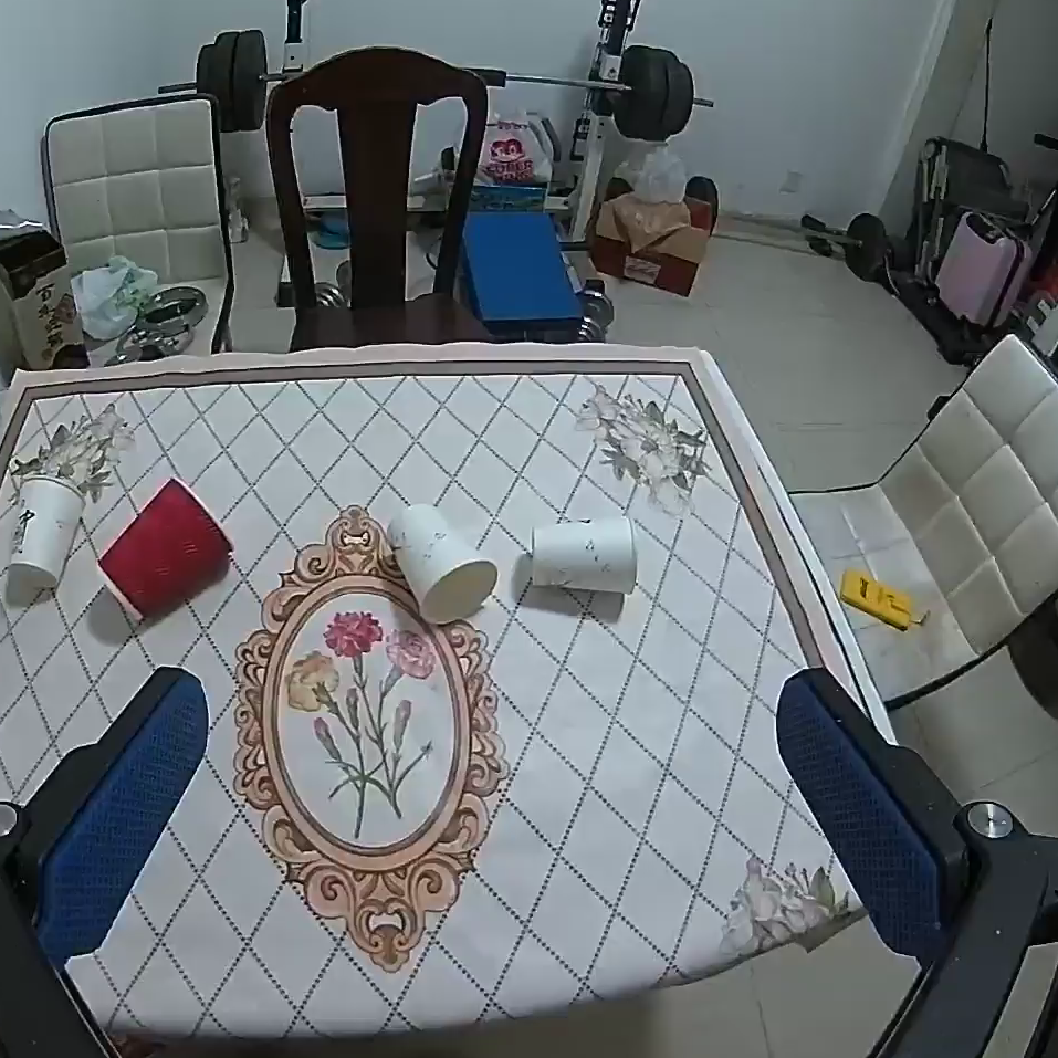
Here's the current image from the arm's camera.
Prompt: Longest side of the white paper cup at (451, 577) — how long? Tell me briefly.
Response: Approximately 0.104 m.

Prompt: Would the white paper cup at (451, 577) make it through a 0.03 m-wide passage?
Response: no

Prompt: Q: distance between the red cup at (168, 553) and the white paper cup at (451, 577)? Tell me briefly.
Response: Somewhere around 0.241 m.

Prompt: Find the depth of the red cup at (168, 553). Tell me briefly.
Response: Approximately 0.527 m.

